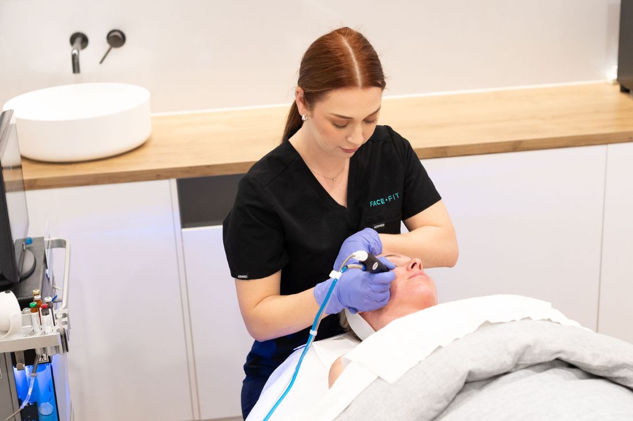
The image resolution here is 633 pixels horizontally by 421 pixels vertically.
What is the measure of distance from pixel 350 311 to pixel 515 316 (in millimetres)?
361

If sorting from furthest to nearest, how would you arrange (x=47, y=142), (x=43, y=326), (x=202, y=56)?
(x=202, y=56) > (x=47, y=142) > (x=43, y=326)

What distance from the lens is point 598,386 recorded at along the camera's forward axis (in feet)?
4.49

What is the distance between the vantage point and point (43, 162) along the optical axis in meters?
2.45

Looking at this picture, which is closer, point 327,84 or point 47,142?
point 327,84

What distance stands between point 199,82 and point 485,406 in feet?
5.93

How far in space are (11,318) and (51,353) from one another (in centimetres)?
10

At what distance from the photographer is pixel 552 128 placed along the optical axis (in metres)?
2.54

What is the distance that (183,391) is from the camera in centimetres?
262

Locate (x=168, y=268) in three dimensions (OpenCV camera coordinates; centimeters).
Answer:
(-43, 17, 248)

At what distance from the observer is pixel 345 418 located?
1372 mm

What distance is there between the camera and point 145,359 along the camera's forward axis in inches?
101

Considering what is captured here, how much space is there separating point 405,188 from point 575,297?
1044mm

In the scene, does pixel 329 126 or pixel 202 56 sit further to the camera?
pixel 202 56

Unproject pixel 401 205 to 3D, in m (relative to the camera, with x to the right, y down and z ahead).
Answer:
(0.19, -0.01, 1.90)

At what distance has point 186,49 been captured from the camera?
2.80 m

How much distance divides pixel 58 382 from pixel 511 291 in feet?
4.90

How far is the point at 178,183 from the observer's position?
98.2 inches

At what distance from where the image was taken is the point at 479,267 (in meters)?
2.59

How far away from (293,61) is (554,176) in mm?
945

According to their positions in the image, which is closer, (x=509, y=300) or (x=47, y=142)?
(x=509, y=300)

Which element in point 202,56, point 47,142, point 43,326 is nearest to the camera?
point 43,326

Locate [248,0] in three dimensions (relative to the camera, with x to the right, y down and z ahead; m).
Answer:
(-0.22, -0.69, 2.77)
